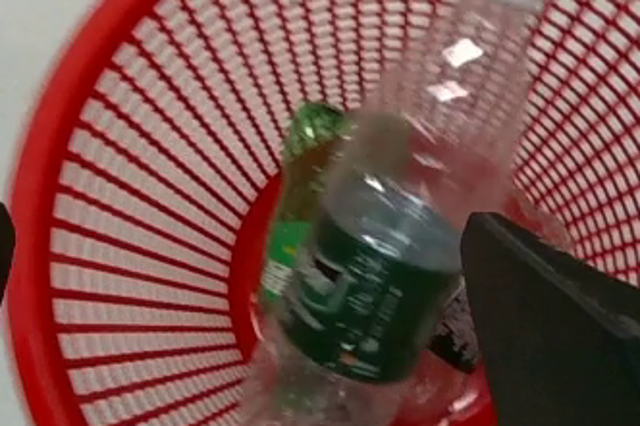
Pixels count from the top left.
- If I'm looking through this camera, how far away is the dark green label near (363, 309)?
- 0.287 m.
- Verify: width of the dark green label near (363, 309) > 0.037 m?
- Yes.
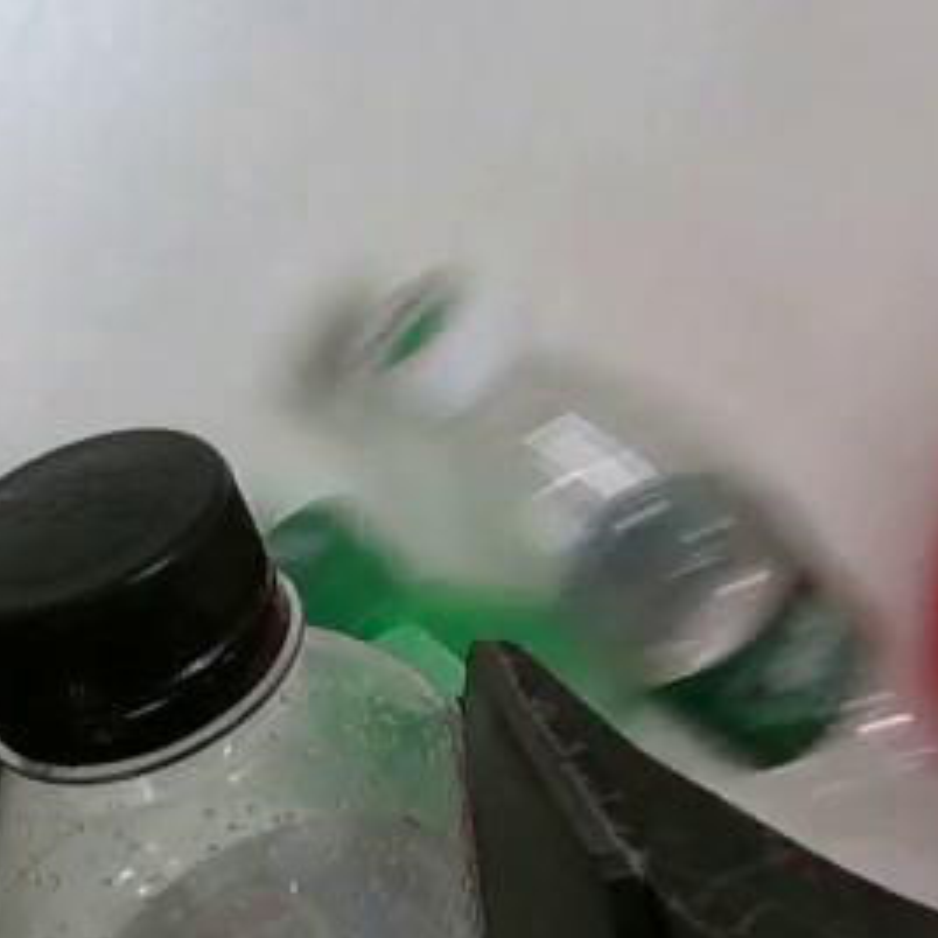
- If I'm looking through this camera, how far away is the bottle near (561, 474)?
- 0.325 m.
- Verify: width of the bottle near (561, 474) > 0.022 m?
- Yes.
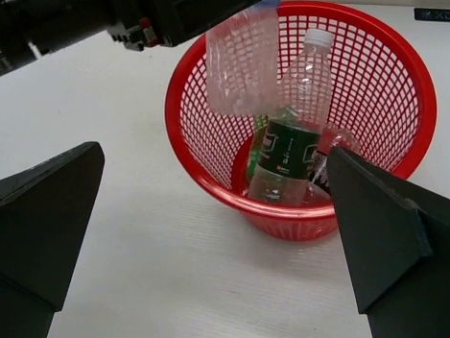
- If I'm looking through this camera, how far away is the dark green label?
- 0.403 m.
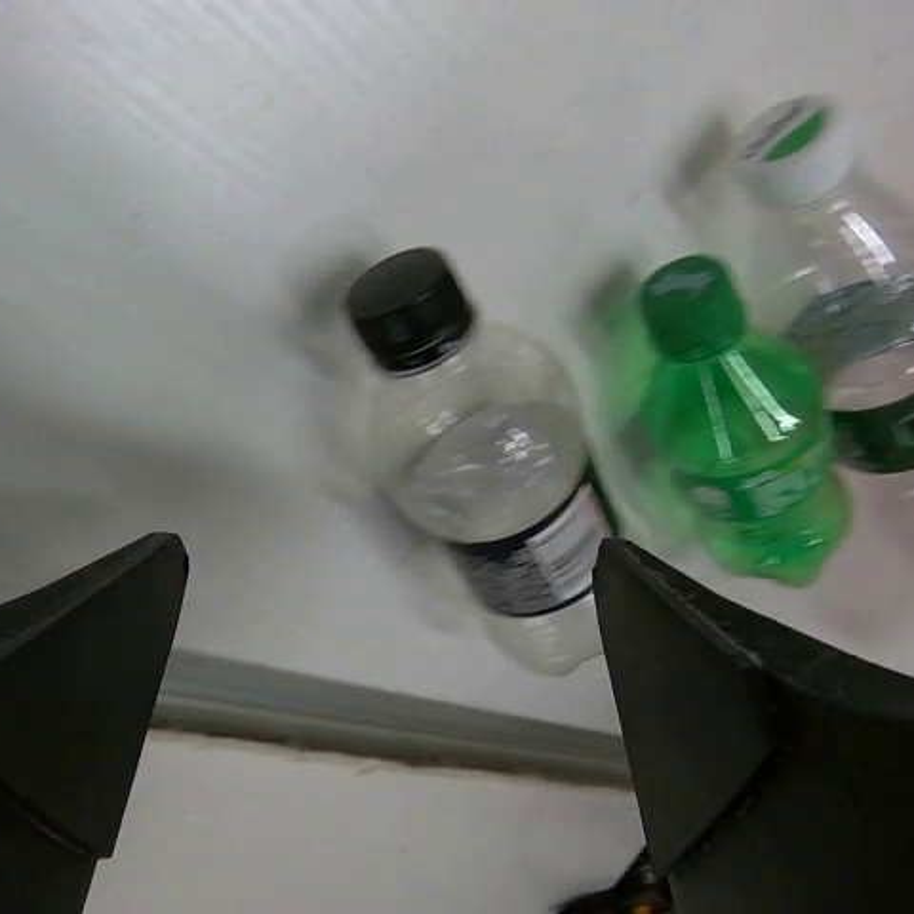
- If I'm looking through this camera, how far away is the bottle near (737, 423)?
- 0.252 m.
